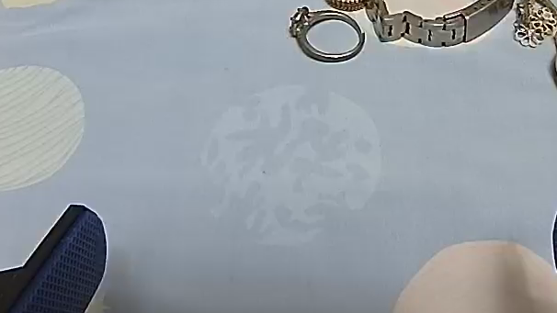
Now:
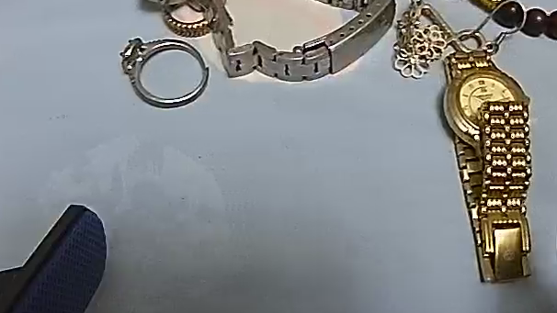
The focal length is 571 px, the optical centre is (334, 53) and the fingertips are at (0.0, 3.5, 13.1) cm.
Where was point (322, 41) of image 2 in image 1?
[459, 13]
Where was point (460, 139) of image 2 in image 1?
out of view
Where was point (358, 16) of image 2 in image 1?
out of view
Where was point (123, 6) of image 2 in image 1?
out of view
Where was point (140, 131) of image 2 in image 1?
[305, 80]
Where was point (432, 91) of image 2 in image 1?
[546, 57]
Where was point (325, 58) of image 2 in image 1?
[461, 27]
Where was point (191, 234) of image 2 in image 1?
[350, 159]
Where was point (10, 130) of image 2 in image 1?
[186, 78]
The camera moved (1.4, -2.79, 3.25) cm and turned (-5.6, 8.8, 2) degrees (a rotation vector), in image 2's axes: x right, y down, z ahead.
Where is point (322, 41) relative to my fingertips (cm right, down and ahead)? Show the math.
Match in image 1: (459, 13)
Lens distortion: small
With the camera's turn undone = (459, 13) rotated by (5.6, -8.8, -2) degrees = (368, -45)
Disparity in y = -45 - 41 = -86 px
Pixels from centre = -45 - 53 = -98 px
Depth = (focal length · move down - pixels from centre · move ahead) / disparity = (571 · (-2.79) - (-98) · 3.25) / (-86) = (-1593.09 - (-318.5)) / (-86) = -1274.59 / (-86) = 14.8 cm
Right of the camera = (x - centre x) · depth / focal length = (322 - 334) · 14.8 / 571 = -0.3 cm
Down from the camera = (y - centre y) · depth / focal length = (41 - 53) · 14.8 / 571 = -0.3 cm
From the fingertips = (right, down, depth) - fingertips = (-0.3, -0.3, 14.8) - (0.0, 3.5, 13.1) = (-0.3, -3.8, 1.7) cm
Would closing now pinch that exact spot? no
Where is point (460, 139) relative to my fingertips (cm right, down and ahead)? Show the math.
Match in image 1: out of view, so can't triangulate
Depth ≈ 14.2 cm
Right of the camera = (x - centre x) · depth / focal length = (460 - 334) · 14.2 / 571 = 3.1 cm
Down from the camera = (y - centre y) · depth / focal length = (139 - 53) · 14.2 / 571 = 2.1 cm
From the fingertips = (right, down, depth) - fingertips = (3.1, 2.1, 14.2) - (0.0, 3.5, 13.1) = (3.1, -1.4, 1.1) cm
Would closing now pinch that exact spot? maybe
